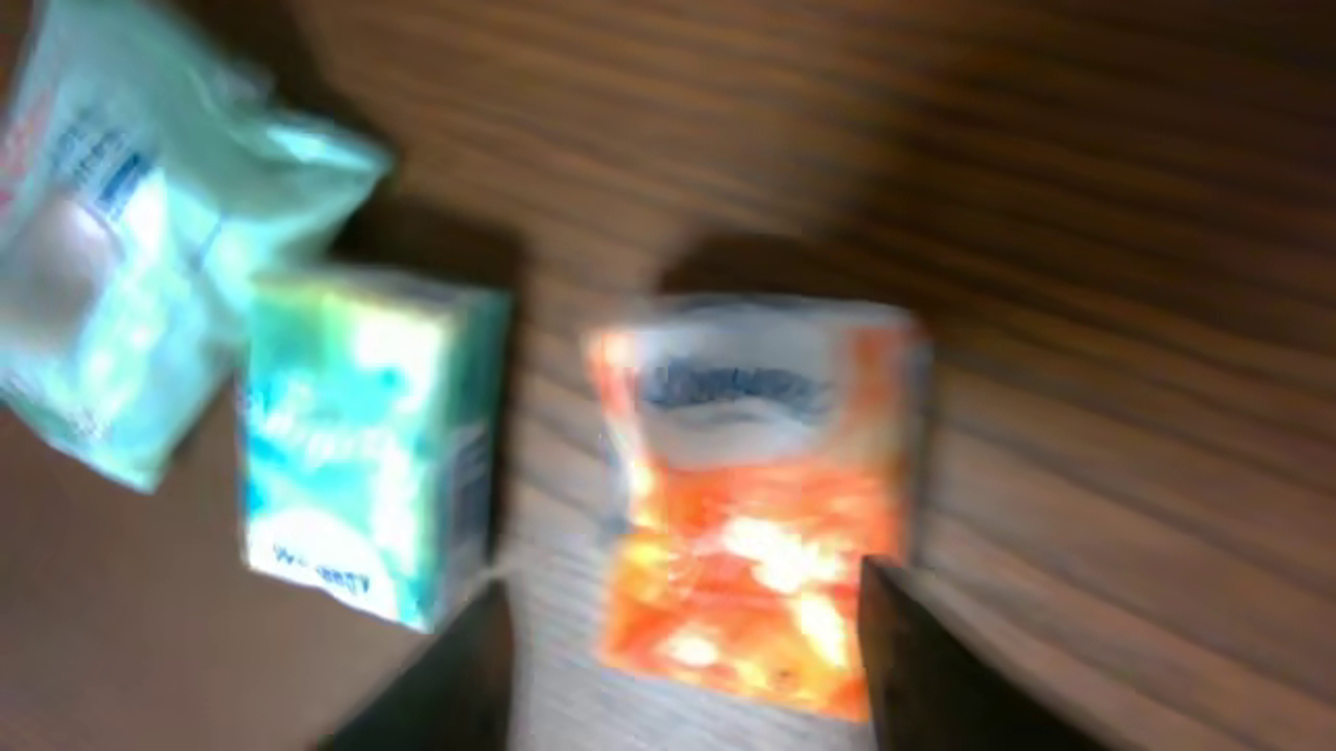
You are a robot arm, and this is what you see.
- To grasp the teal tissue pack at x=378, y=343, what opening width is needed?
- Close to 54 millimeters.
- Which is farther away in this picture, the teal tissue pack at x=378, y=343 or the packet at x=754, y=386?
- The teal tissue pack is farther.
